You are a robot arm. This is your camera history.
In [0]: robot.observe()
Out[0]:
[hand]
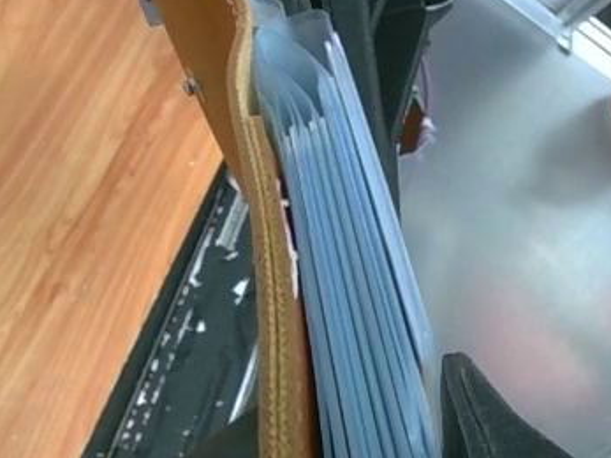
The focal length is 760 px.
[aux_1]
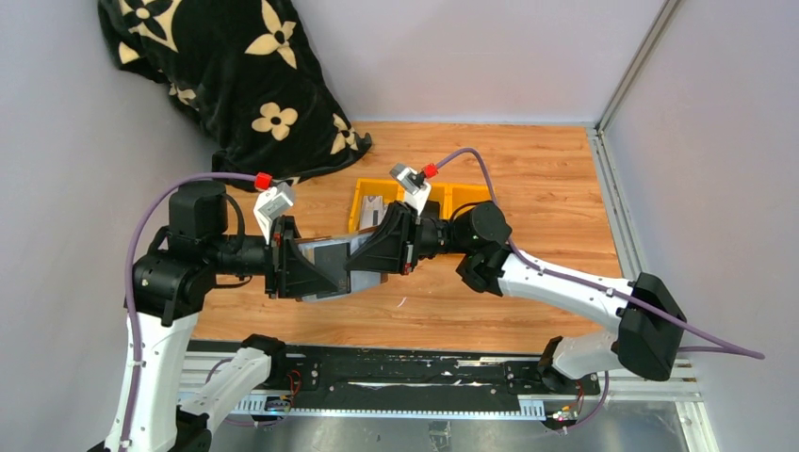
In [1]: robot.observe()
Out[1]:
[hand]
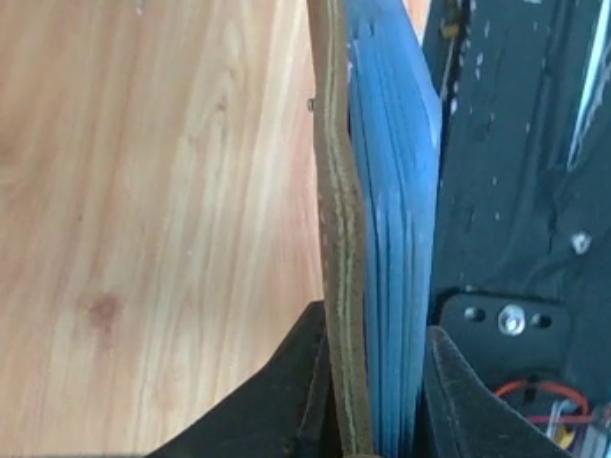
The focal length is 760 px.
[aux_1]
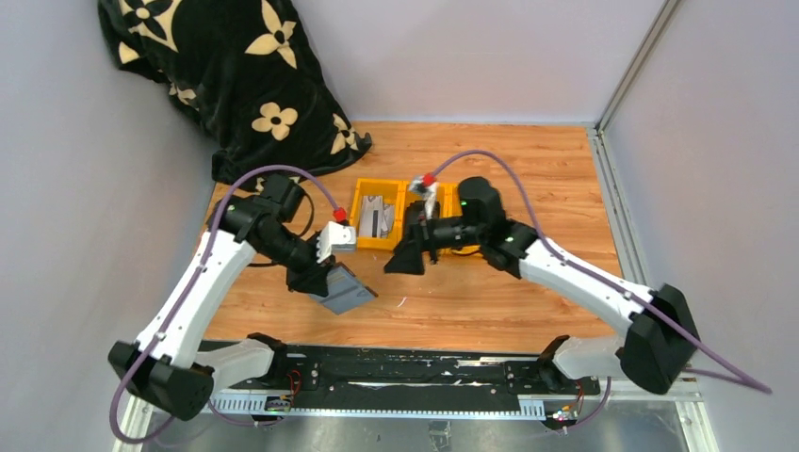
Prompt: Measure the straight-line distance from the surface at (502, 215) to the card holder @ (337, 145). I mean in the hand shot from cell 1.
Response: 0.259 metres

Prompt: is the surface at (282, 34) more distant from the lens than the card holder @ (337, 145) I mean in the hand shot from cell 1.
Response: yes

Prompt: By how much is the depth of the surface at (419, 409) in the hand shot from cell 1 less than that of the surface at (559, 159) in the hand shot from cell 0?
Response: 0.687 metres

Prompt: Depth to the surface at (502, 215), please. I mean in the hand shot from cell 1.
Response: 0.350 metres

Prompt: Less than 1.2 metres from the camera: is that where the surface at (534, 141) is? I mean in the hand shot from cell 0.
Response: yes

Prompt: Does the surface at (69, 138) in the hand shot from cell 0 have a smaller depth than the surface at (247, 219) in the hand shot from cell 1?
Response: no

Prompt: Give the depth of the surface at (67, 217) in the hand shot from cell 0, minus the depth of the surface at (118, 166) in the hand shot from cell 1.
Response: 0.201 metres

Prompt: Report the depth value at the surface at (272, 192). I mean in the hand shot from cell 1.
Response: 0.333 metres

